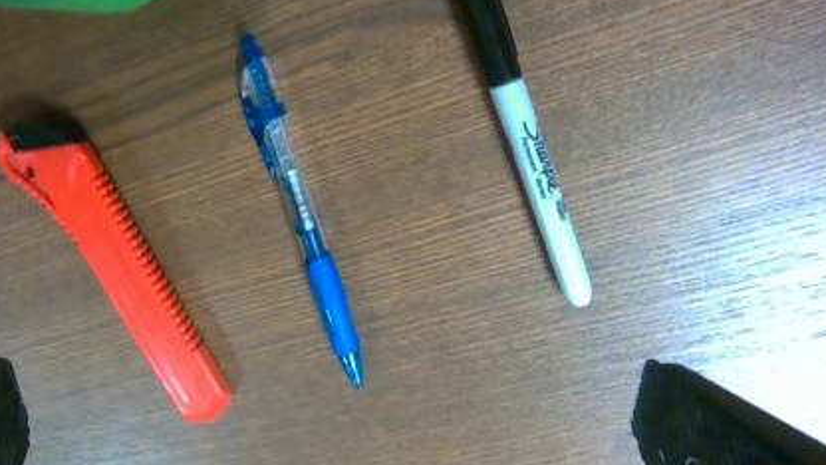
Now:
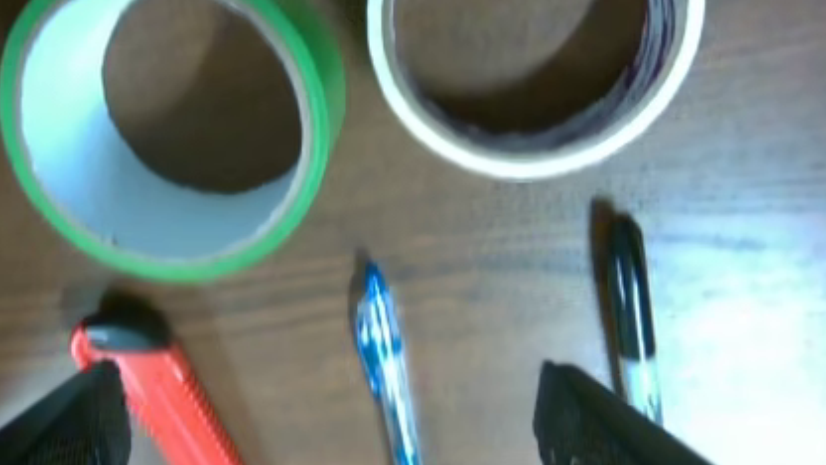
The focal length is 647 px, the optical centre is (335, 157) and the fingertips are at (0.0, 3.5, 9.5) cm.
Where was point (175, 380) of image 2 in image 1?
[86, 172]
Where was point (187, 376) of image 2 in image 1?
[101, 175]
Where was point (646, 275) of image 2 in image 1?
[498, 1]
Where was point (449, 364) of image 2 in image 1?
[338, 133]
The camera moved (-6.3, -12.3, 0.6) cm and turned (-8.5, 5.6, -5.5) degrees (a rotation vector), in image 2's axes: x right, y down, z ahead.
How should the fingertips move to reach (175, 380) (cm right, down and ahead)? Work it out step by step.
Same point in image 1: (86, 172)
Lens distortion: small
Corrected for the turn = (86, 172) rotated by (8.5, -5.6, 5.5) degrees = (12, 46)
Shift in y = 46 - 380 = -334 px
Pixels from centre = 46 - 157 = -111 px
Depth = (focal length * move down - pixels from centre * move ahead) / shift = (647 * (-12.3) - (-111) * 0.6) / (-334) = (-7958.1 - (-66.6)) / (-334) = -7891.5 / (-334) = 23.6 cm
Right of the camera = (x - centre x) * depth / focal length = (175 - 335) * 23.6 / 647 = -5.8 cm
Down from the camera = (y - centre y) * depth / focal length = (380 - 157) * 23.6 / 647 = 8.1 cm
Offset = (right, down, depth) - fingertips = (-5.8, 8.1, 23.6) - (0.0, 3.5, 9.5) = (-5.8, 4.6, 14.1) cm
Between the fingers? no
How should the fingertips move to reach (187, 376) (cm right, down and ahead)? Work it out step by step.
Same point in image 1: (101, 175)
Lens distortion: small
Corrected for the turn = (101, 175) rotated by (8.5, -5.6, 5.5) degrees = (28, 50)
Shift in y = 50 - 376 = -326 px
Pixels from centre = 50 - 157 = -107 px
Depth = (focal length * move down - pixels from centre * move ahead) / shift = (647 * (-12.3) - (-107) * 0.6) / (-326) = (-7958.1 - (-64.2)) / (-326) = -7893.9 / (-326) = 24.2 cm
Right of the camera = (x - centre x) * depth / focal length = (187 - 335) * 24.2 / 647 = -5.5 cm
Down from the camera = (y - centre y) * depth / focal length = (376 - 157) * 24.2 / 647 = 8.2 cm
Offset = (right, down, depth) - fingertips = (-5.5, 8.2, 24.2) - (0.0, 3.5, 9.5) = (-5.5, 4.7, 14.7) cm
Between the fingers? no
